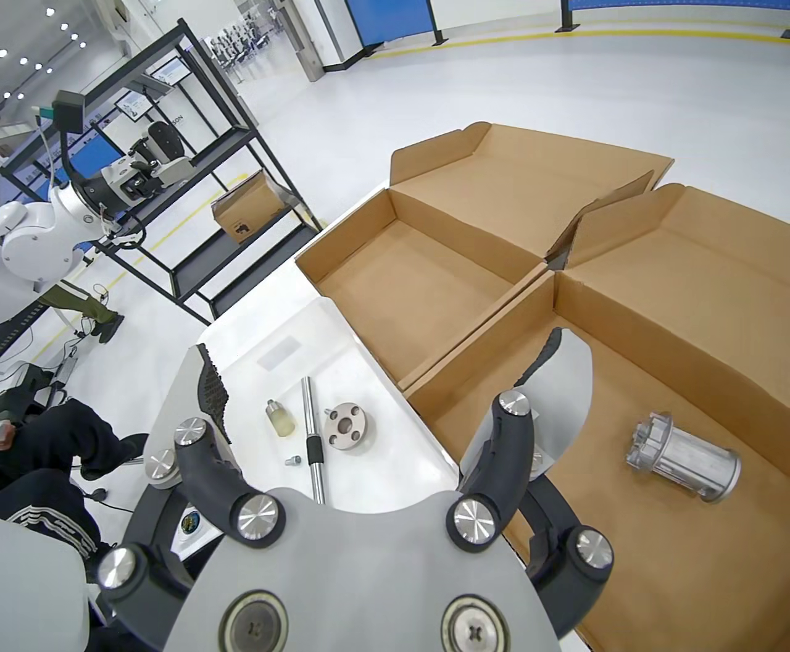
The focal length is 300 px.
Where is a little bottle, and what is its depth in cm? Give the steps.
Location: (279, 418)
Endpoints: (271, 399), (289, 435)
Span in pixels = √((289 − 271)² + (435 − 399)²) = 40 px
Real span ≈ 5.7 cm
Distance from the camera = focal length × real span / span in pixels = 300 × 5.7 / 40 = 42.8 cm
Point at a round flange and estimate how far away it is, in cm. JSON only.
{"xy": [344, 425], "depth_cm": 38.4}
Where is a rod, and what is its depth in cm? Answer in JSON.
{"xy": [311, 431], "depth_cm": 39.6}
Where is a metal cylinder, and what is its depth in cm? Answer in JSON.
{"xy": [684, 464], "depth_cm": 20.7}
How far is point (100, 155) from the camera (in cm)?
311.0
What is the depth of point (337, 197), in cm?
197.6
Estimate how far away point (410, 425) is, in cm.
35.6
